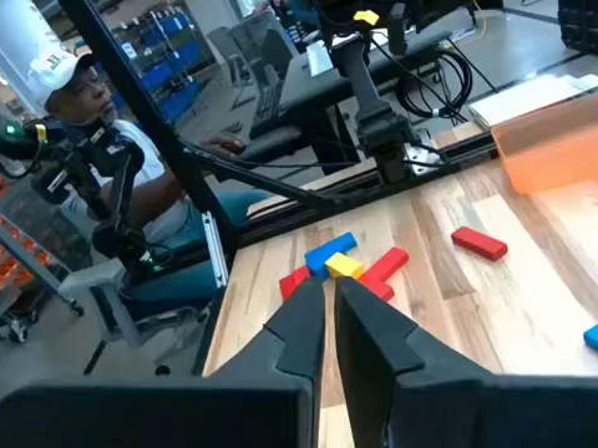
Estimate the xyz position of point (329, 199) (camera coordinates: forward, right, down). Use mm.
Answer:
(780, 58, -47)

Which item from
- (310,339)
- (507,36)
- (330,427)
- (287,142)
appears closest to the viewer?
(310,339)

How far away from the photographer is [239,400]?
1.36 inches

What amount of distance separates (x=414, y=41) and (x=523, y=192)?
1.846ft

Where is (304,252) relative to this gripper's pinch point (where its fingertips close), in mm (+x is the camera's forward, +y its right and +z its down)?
(633, 2, 32)

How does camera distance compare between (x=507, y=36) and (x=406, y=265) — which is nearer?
(x=406, y=265)

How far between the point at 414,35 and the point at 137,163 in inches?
29.98

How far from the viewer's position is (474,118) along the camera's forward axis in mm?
847

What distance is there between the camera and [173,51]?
5.293 metres

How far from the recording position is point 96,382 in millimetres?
35

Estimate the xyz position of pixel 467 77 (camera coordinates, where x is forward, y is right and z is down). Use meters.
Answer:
(1.431, 0.593, -0.515)

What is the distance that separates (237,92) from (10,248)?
328.0cm

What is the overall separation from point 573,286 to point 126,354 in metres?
2.287

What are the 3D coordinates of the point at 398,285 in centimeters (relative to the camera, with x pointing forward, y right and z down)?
(57.6, 14.0, 8.7)

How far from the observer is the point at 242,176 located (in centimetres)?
75.8

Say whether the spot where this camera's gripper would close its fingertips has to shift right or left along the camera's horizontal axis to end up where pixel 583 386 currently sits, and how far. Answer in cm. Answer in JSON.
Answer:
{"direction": "right", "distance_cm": 1.8}

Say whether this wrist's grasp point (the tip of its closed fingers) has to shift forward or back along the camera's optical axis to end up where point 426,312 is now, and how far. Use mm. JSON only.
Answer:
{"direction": "forward", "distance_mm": 406}

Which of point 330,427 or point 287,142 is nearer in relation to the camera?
point 330,427

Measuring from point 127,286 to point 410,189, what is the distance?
66.5 cm

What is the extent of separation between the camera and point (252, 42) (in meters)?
3.300

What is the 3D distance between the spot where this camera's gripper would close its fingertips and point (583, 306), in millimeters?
443

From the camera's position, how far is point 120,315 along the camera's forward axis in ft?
3.069

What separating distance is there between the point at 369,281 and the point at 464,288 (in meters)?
0.126

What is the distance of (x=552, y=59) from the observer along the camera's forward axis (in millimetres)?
2801

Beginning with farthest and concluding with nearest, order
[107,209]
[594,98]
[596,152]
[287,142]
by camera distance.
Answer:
1. [287,142]
2. [107,209]
3. [594,98]
4. [596,152]

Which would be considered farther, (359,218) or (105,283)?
(105,283)

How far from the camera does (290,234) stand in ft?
2.663
